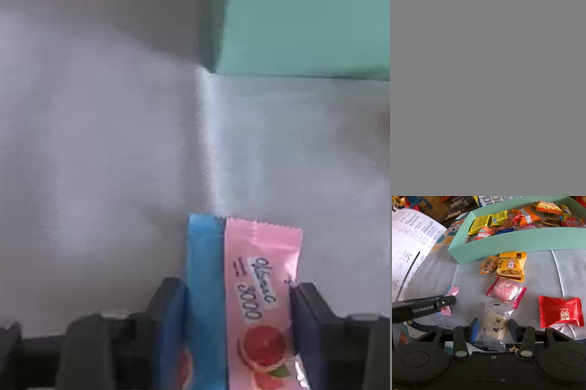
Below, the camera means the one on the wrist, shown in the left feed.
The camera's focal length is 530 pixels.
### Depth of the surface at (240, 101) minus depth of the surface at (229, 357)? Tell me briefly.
About 0.08 metres further away.

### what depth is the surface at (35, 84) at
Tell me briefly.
0.21 metres.

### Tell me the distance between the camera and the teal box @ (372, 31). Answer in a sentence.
It's about 0.20 metres away.

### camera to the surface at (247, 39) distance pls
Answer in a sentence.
I'd say 0.21 metres.

